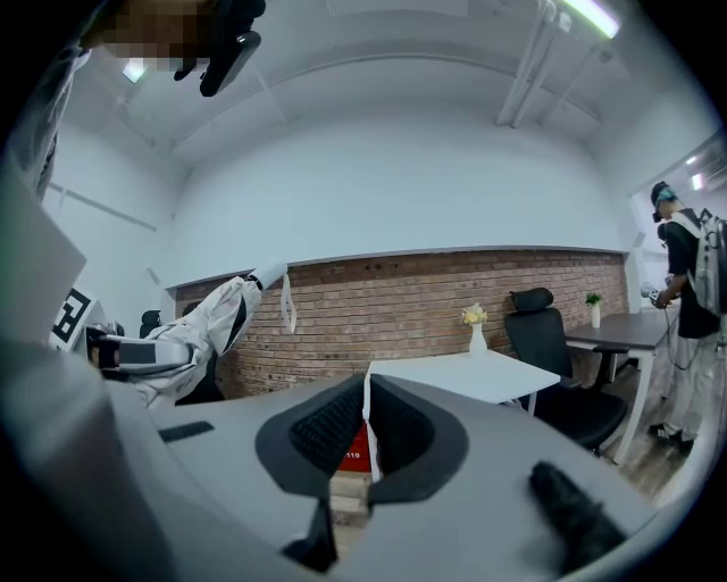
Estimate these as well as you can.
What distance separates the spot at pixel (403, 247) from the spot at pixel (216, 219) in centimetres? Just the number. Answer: 168.2
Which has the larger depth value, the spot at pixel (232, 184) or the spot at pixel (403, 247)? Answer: spot at pixel (232, 184)
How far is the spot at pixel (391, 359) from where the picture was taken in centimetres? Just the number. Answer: 107.6
